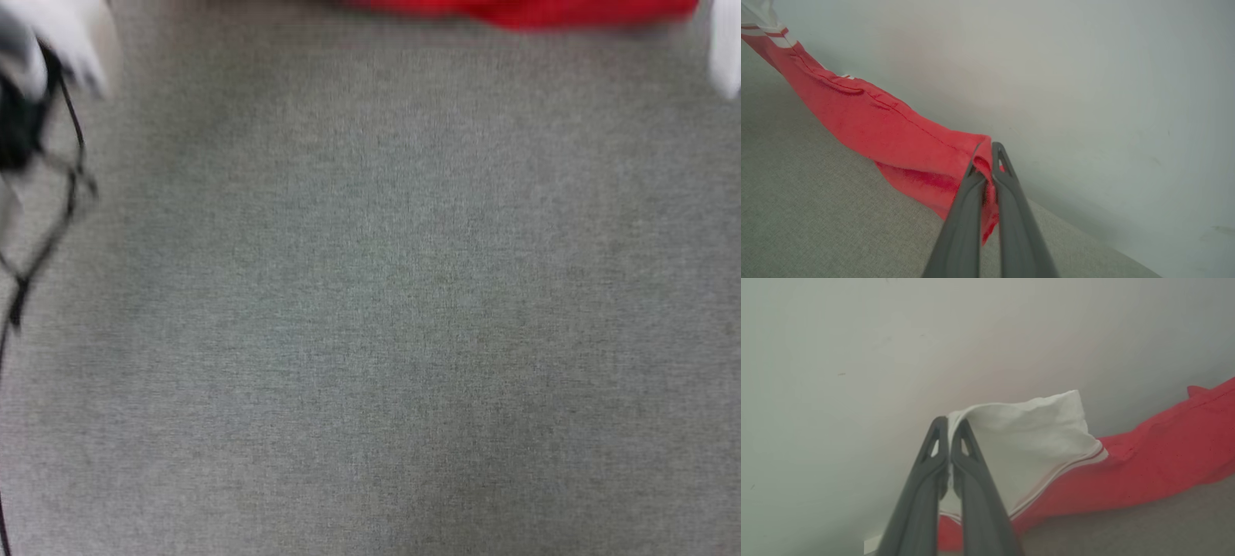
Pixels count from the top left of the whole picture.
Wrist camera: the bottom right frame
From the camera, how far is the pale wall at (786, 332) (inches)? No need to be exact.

11 inches

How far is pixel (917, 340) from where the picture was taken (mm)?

334 millimeters

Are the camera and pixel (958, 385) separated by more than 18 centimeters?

yes

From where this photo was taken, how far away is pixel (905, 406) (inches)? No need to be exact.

15 inches

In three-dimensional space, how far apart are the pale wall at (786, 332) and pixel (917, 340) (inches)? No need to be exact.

6 inches

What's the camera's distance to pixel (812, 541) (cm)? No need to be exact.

38 centimeters

